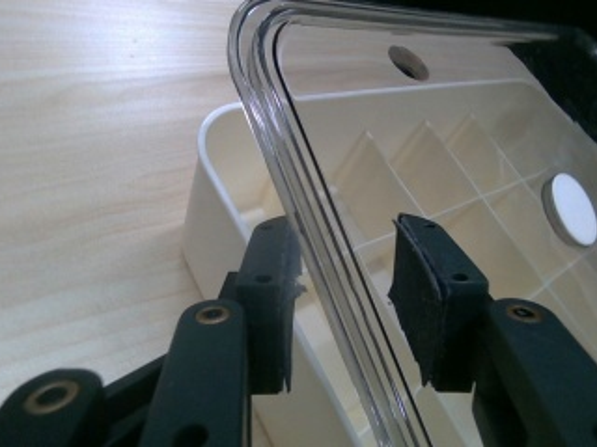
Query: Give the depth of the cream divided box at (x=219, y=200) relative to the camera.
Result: 145 millimetres
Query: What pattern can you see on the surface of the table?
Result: The table has a pale wood-grain pattern.
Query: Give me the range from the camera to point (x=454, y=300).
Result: 74 millimetres
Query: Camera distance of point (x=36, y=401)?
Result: 55 millimetres
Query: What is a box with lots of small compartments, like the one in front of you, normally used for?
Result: It is normally used for storing small items and keeping them sorted.
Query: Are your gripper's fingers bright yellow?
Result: No, my gripper's fingers are black.
